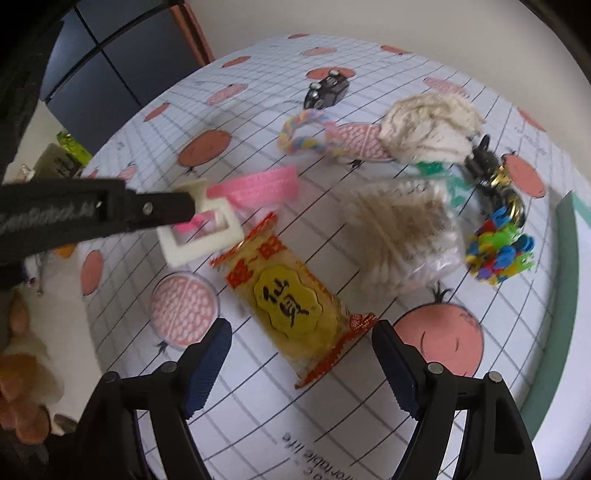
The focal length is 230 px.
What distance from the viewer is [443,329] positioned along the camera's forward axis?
115 millimetres

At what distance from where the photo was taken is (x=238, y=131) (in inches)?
8.72

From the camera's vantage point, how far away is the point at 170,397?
2.14 inches

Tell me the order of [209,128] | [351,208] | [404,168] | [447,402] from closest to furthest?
[447,402]
[351,208]
[404,168]
[209,128]

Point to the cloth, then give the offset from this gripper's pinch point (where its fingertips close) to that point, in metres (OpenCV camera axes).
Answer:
[430, 129], offset (0.091, -0.128, -0.009)

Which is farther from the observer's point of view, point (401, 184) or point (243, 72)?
point (243, 72)

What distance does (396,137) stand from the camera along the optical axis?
0.158 metres

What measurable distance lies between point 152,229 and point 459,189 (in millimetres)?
283

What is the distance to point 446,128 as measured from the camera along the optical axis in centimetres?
11.5

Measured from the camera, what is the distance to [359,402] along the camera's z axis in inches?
4.33

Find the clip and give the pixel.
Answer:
[200, 229]

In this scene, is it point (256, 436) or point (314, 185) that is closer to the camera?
point (256, 436)

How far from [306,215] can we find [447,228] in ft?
0.317

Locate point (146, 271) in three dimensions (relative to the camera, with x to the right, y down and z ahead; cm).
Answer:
(-14.0, 1.0, 17.4)

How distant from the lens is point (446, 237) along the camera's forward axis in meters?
0.101

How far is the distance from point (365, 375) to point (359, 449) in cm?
5.0

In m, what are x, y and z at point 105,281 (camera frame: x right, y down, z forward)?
(-0.215, 0.024, 0.184)

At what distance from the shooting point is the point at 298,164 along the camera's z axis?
183 millimetres

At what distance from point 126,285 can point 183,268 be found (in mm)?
78
